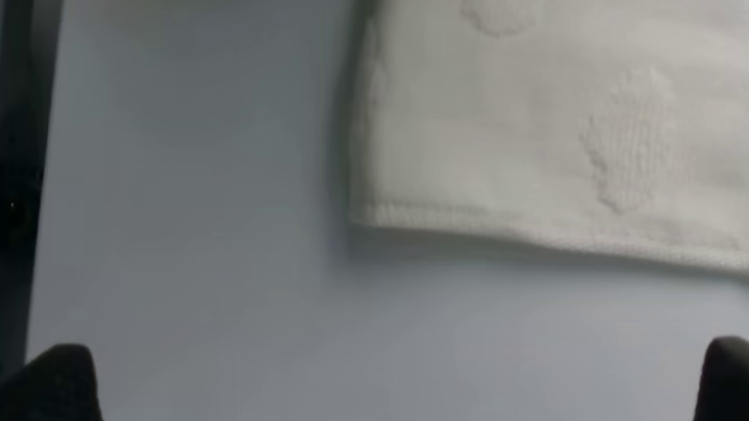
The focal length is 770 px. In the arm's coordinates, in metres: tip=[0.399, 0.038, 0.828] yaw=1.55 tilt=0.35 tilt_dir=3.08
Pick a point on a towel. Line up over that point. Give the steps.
Towel: pixel (569, 70)
Going straight down, the gripper lands at: (367, 254)
Gap right in the image ≈ 0.055 m
Gap up in the image ≈ 0.052 m
Image right, in the arm's axes = (cos(yaw), sin(yaw)) = (cos(1.55), sin(1.55)) = (0.021, 1.000)
Image up, in the arm's axes = (-sin(yaw), cos(yaw)) = (-1.000, 0.021)
Move = gap right × image right + gap up × image up = 0.055 × (0.021, 1.000) + 0.052 × (-1.000, 0.021) = (-0.051, 0.056) m
New position = tip + move = (0.399, 0.038) + (-0.051, 0.056) = (0.348, 0.094) m
Distance to move = √((-0.051)² + 0.056²) = 0.076 m
Lined up before the move (within 0.02 m)? 0.076 ≥ 0.02, so no
